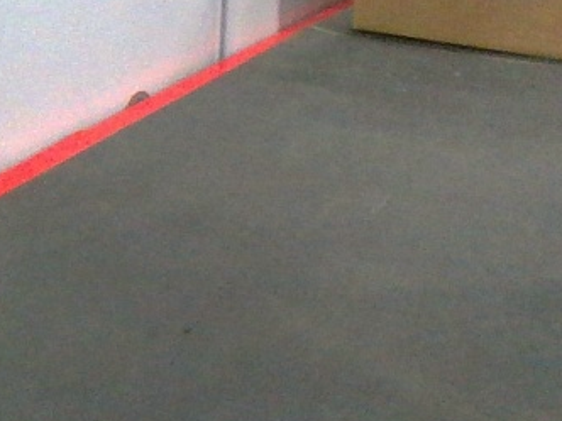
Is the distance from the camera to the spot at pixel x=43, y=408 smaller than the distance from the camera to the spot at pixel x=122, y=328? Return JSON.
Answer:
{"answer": true}
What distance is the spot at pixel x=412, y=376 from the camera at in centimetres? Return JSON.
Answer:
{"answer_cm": 48.5}
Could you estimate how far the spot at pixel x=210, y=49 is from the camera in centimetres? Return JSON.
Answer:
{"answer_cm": 120.0}
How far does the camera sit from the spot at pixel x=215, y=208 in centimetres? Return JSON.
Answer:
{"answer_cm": 70.1}
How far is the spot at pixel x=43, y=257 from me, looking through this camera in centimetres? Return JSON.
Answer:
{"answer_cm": 58.6}
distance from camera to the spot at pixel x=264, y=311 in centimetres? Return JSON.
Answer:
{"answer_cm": 54.2}
